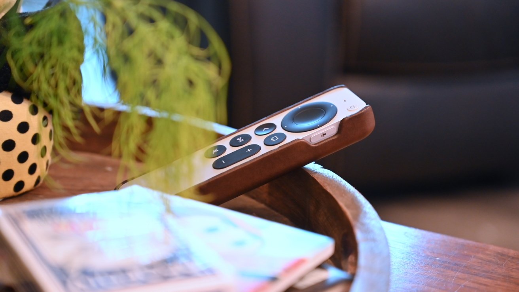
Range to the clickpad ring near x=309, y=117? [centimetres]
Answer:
About 38.6 cm from the camera.
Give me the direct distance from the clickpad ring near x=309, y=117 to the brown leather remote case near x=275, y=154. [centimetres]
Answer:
About 3.4 cm apart.
